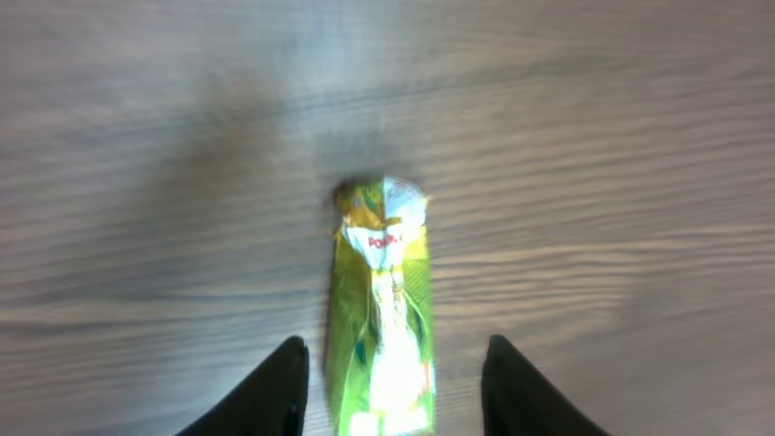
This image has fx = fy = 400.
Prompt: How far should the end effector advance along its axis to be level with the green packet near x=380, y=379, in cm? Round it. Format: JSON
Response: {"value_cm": 6}

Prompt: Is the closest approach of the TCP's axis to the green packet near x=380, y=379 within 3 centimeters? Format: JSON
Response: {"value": false}

